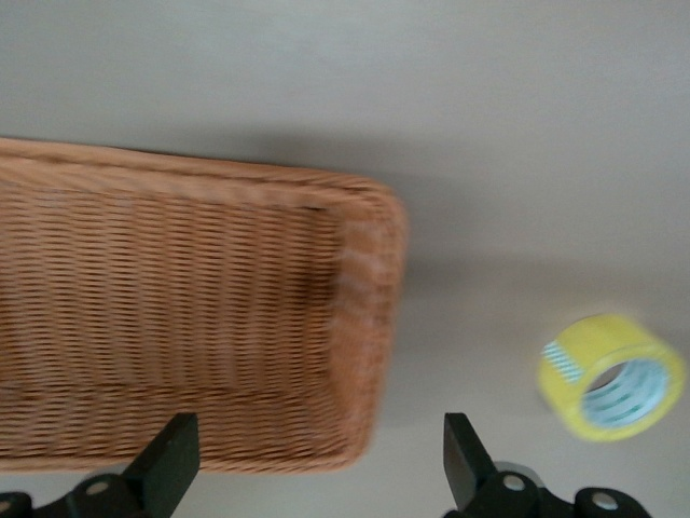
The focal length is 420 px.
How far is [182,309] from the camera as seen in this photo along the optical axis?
332mm

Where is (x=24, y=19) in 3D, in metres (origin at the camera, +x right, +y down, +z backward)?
(-0.194, -0.145, -0.249)

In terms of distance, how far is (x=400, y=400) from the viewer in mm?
396

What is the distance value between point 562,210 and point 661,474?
14.87 inches

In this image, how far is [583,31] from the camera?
0.283 metres

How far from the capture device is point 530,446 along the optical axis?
0.442m

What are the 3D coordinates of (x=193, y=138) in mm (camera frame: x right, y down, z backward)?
(-106, -85, -284)

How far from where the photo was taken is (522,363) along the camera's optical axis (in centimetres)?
39.5

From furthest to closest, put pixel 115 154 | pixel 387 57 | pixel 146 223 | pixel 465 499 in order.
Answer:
pixel 146 223, pixel 387 57, pixel 115 154, pixel 465 499

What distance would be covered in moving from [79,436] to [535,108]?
0.426 meters

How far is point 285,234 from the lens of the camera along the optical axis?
1.035ft

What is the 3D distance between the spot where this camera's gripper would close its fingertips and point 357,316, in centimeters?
14.2

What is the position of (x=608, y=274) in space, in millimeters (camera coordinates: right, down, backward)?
(229, 10, -365)

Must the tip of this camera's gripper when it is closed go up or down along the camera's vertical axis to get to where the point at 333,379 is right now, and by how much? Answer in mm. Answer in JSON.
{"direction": "down", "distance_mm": 37}

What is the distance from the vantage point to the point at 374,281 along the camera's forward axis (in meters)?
0.274

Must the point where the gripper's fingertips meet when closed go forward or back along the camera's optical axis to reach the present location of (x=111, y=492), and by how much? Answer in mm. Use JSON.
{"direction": "back", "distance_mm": 63}

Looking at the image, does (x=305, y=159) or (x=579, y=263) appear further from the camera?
(x=579, y=263)

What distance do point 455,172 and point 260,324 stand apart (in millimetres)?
196

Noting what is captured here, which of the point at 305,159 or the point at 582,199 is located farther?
the point at 582,199

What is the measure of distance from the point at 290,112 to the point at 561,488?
49.7 centimetres

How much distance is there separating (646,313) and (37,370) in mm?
538

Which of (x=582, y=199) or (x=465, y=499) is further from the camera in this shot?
(x=582, y=199)

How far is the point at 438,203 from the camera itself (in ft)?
1.053

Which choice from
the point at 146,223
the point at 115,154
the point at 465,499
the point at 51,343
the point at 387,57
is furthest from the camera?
the point at 51,343

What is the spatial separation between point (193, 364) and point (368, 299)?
0.565 ft

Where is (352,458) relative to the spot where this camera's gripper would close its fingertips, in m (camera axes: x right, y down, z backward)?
(0.013, 0.094, -0.171)

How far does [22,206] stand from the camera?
0.287 m
